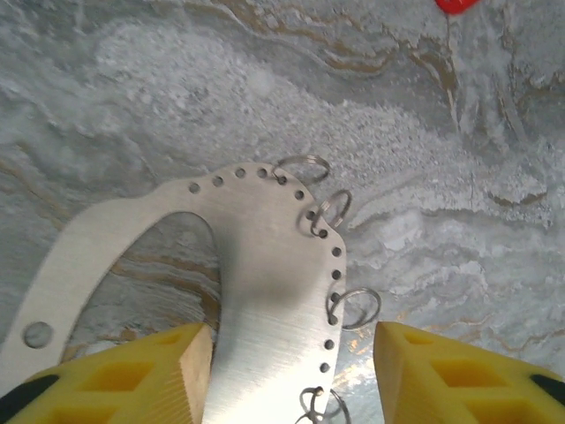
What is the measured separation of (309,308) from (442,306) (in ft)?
0.222

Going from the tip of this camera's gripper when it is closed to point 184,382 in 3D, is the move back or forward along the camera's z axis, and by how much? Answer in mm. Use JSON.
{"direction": "back", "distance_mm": 20}

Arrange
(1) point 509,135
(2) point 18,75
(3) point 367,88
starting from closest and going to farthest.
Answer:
(2) point 18,75 < (3) point 367,88 < (1) point 509,135

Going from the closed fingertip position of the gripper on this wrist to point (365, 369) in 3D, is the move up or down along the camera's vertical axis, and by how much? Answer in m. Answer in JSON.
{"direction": "down", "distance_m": 0.034}

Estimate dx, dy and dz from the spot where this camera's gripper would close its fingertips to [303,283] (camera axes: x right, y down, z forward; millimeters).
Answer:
(6, -5, 54)

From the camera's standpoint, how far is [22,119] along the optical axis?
12.5 cm

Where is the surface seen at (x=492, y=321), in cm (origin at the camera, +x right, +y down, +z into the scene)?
(10.3, 5.4, 17.2)

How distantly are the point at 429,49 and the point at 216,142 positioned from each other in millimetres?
119

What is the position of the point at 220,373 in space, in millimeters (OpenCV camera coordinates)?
(-26, 63, 136)

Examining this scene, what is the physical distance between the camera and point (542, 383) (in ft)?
0.198

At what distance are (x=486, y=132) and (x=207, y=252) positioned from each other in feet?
0.504

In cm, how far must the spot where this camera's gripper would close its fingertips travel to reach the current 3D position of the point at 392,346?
2.7

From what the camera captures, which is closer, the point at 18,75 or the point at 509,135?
the point at 18,75

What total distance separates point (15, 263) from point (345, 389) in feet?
0.451

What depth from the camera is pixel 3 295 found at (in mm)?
119

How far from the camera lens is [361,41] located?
164mm

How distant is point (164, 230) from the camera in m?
0.135

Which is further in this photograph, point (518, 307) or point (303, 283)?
point (518, 307)

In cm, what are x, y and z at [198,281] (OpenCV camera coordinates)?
(-3.5, 2.7, 13.7)

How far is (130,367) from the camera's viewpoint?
0.071 m

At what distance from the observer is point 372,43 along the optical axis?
16.6cm

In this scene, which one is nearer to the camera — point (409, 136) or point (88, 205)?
point (88, 205)

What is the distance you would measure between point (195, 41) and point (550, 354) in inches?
9.11

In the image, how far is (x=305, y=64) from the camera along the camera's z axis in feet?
0.512

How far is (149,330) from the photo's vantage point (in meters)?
0.131

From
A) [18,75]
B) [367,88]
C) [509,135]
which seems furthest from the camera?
[509,135]

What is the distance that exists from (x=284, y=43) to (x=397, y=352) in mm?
134
